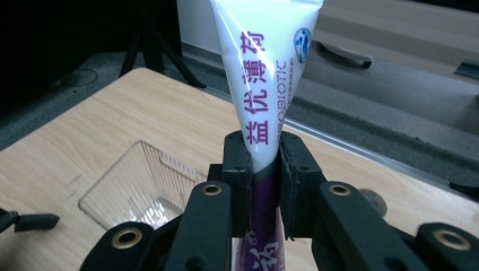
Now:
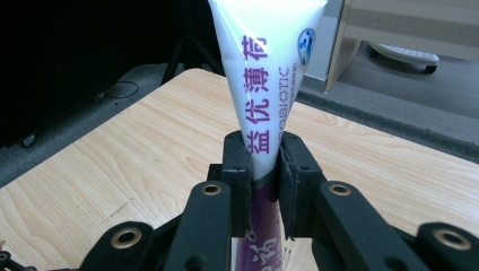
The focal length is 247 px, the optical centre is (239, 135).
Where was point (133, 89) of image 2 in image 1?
[93, 77]
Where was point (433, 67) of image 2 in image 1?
[368, 62]
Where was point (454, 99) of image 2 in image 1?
[382, 92]
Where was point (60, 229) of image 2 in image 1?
[30, 193]
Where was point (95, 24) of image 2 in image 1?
[48, 11]
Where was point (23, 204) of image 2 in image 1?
out of view
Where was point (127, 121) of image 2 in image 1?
[81, 113]
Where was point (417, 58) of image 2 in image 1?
[355, 54]
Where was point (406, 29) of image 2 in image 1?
[339, 31]
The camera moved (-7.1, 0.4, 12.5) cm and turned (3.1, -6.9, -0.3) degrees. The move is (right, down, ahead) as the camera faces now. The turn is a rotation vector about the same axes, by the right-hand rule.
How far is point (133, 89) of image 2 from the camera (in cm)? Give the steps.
Match in image 1: (93, 77)
Lens distortion: small
Corrected for the turn = (93, 77) rotated by (-3.1, 6.9, 0.3) degrees = (132, 93)
Disparity in y = 93 − 89 = 4 px, too small to triangulate
Estimated depth ≈ 152.8 cm
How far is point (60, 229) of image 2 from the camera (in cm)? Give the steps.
Match in image 1: (30, 193)
Lens distortion: small
Corrected for the turn = (30, 193) rotated by (-3.1, 6.9, 0.3) degrees = (74, 201)
Disparity in y = 201 − 229 = -28 px
Pixels from centre = 201 − 135 = 66 px
Depth = (focal length × move down − pixels from centre × move ahead) ÷ disparity = (247 × 0.4 − 66 × 12.5) ÷ (-28) = (98.8 − 825) ÷ (-28) = -726.2 ÷ (-28) = 25.9 cm
